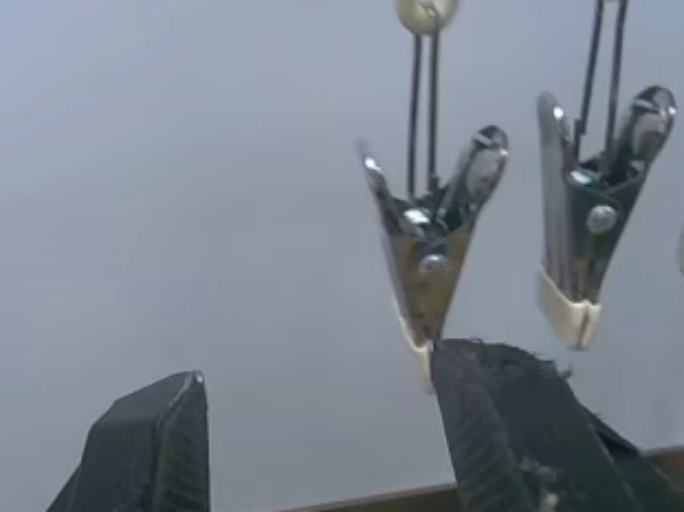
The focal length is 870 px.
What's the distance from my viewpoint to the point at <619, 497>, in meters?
Looks like 0.071 meters.
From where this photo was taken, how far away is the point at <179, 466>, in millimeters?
Somewhere near 83 millimeters.
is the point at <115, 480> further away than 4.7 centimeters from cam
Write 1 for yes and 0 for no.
1
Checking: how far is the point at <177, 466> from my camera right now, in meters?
Looks like 0.082 meters.
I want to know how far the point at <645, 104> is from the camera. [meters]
About 0.209 meters from the camera.
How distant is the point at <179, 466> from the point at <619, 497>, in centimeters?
Looks like 4.0 centimeters.
